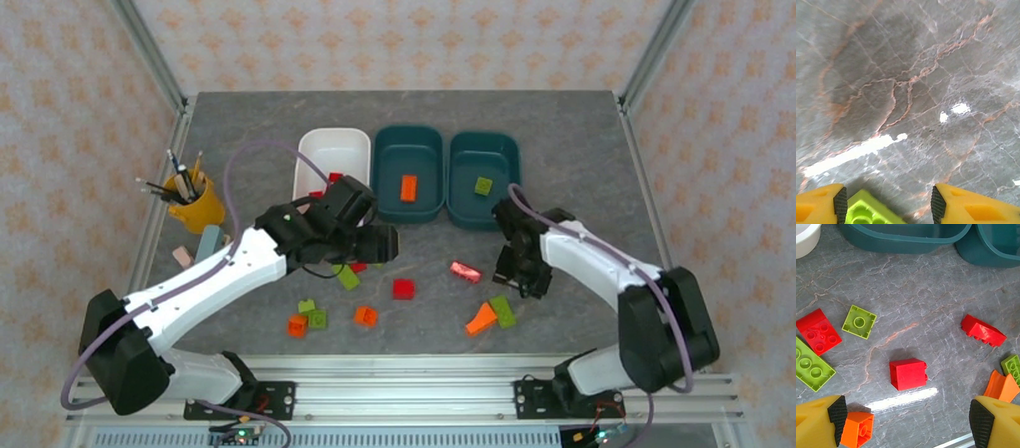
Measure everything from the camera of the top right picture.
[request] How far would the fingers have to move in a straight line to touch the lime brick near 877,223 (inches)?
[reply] 1.9 inches
